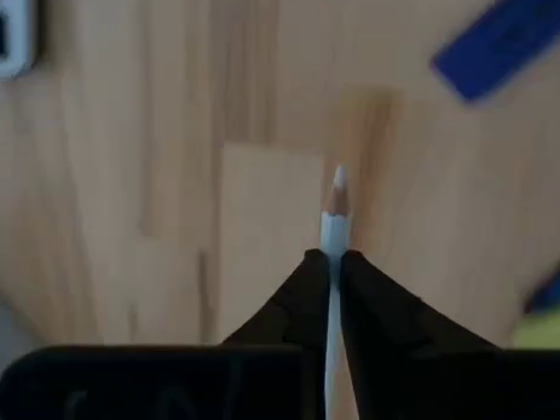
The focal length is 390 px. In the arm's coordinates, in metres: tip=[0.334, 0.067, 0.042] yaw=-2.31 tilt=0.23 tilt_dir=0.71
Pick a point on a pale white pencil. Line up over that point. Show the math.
Pale white pencil: pixel (332, 242)
Where the gripper would land: (358, 215)
Offset right in the picture ≈ -0.002 m
Offset up in the picture ≈ 0.010 m, after correcting for the viewing angle (in raw pixels, the point is below the landing spot)
Picture right, in the arm's axes = (cos(yaw), sin(yaw)) = (cos(-2.31), sin(-2.31)) = (-0.674, -0.739)
Picture up, in the arm's axes = (-sin(yaw), cos(yaw)) = (0.739, -0.674)
Move = offset right · picture right + offset up · picture up = -0.002 · (-0.674, -0.739) + 0.010 · (0.739, -0.674) = (0.009, -0.005) m
Goal = tip + move = (0.334, 0.067) + (0.009, -0.005) = (0.343, 0.062) m
Length of the move = √(0.009² + (-0.005)²) = 0.010 m
Already lined up (within 0.02 m)? 0.010 < 0.02, so yes
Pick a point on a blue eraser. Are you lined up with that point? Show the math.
Blue eraser: pixel (538, 10)
Where the gripper would land: (358, 215)
Offset right in the picture ≈ 0.051 m
Offset up in the picture ≈ 0.071 m
Picture right, in the arm's axes = (cos(yaw), sin(yaw)) = (cos(-2.31), sin(-2.31)) = (-0.674, -0.739)
Picture up, in the arm's axes = (-sin(yaw), cos(yaw)) = (0.739, -0.674)
Move = offset right · picture right + offset up · picture up = 0.051 · (-0.674, -0.739) + 0.071 · (0.739, -0.674) = (0.018, -0.086) m
Goal = tip + move = (0.334, 0.067) + (0.018, -0.086) = (0.352, -0.019) m
Length of the move = √(0.018² + (-0.086)²) = 0.088 m
Lined up (within 0.02 m)? 0.088 ≥ 0.02, so no
